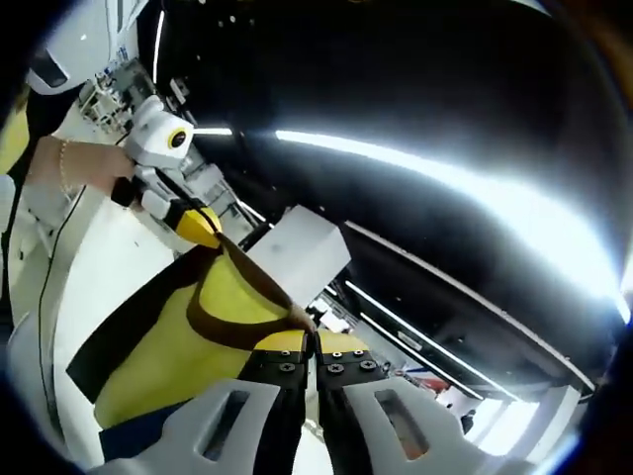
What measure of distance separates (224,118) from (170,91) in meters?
2.709

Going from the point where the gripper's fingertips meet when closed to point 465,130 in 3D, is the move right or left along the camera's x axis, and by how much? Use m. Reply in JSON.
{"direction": "right", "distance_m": 1.230}

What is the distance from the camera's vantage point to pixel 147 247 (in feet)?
3.794

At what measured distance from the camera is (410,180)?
2017mm

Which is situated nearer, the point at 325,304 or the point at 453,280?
the point at 453,280

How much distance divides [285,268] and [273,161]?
2015mm

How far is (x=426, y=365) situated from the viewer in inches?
191.17

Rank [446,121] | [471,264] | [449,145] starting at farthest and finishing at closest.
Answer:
[471,264]
[449,145]
[446,121]

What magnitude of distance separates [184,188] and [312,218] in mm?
3458

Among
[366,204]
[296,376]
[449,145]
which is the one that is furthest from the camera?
[366,204]

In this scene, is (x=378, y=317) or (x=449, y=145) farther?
(x=378, y=317)

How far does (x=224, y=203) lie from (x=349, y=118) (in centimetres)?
549.5

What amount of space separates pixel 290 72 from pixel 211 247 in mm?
2694

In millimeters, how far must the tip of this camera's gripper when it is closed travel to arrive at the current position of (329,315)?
5438

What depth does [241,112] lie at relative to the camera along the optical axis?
3219 mm

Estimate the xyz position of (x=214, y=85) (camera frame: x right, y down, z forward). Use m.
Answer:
(-2.033, -3.174, 3.135)

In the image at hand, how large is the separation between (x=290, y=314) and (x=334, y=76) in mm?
2325

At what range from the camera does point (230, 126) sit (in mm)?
3829

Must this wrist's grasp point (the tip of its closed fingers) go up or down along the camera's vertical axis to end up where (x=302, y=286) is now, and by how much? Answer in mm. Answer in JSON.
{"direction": "down", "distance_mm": 731}

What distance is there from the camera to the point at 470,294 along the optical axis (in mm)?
2008

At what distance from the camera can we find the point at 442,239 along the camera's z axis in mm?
2197

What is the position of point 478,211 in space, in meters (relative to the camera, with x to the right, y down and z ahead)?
(1.646, -0.269, 1.585)

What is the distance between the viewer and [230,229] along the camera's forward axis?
20.105 feet

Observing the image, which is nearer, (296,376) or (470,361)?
(296,376)

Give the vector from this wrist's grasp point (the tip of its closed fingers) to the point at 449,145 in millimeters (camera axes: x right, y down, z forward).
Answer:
(1187, -862, 1282)

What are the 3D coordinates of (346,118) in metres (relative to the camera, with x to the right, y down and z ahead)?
(0.378, -1.315, 2.003)

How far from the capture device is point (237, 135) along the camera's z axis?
3.833 meters
